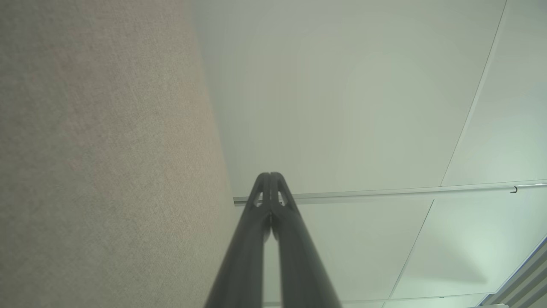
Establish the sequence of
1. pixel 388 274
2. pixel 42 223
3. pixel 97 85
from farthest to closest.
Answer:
pixel 388 274, pixel 97 85, pixel 42 223

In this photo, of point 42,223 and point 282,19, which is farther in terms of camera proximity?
point 282,19

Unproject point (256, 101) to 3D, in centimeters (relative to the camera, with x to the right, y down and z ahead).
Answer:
(-4.4, -14.1, 63.0)

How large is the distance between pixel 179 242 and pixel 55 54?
227mm

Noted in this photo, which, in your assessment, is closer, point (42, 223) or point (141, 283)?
point (42, 223)

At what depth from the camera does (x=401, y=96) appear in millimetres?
582

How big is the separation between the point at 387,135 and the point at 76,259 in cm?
71.7

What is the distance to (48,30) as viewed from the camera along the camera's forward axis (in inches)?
4.83

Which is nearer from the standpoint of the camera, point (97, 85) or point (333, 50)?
point (97, 85)

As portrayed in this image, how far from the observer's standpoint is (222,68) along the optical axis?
1.932 feet

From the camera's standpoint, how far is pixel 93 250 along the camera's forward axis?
0.154m

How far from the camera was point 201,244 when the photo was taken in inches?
12.93

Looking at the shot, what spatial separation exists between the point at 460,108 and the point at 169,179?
0.773 metres

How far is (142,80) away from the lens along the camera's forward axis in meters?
0.210

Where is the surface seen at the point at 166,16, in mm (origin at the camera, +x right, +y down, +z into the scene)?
(-134, -167, 262)

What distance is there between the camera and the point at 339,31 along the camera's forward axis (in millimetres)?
524

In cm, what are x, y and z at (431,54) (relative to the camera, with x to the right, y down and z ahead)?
(41.3, -24.1, 52.5)

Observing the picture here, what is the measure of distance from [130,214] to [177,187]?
0.077 metres

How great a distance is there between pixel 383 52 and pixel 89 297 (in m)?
0.679

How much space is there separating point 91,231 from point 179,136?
0.148m

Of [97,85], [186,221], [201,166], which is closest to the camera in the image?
[97,85]

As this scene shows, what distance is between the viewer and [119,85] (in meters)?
0.181

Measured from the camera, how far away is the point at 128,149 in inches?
7.39
